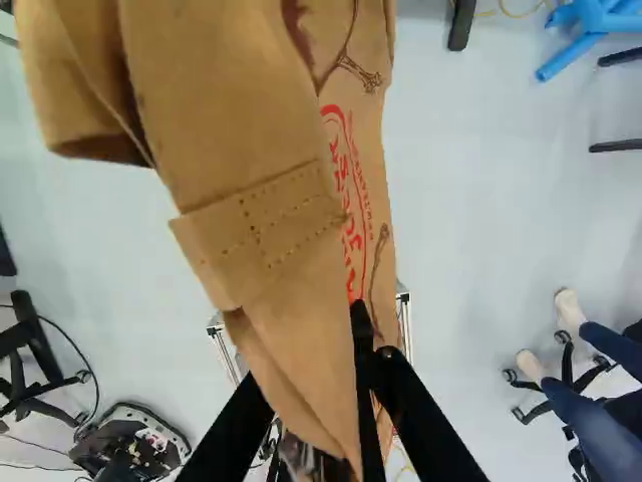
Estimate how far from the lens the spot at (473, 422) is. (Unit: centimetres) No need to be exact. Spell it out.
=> One hundred sixty-one centimetres.
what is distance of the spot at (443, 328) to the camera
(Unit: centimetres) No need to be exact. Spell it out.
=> One hundred thirty-six centimetres.
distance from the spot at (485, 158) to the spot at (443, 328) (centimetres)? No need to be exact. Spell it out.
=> Ninety-one centimetres.
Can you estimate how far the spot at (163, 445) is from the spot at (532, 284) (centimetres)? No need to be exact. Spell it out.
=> Two hundred thirty-three centimetres.
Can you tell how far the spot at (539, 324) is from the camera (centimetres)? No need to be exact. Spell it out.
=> One hundred thirty-eight centimetres.
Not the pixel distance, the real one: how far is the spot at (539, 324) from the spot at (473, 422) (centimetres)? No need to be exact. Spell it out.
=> Eighty centimetres.
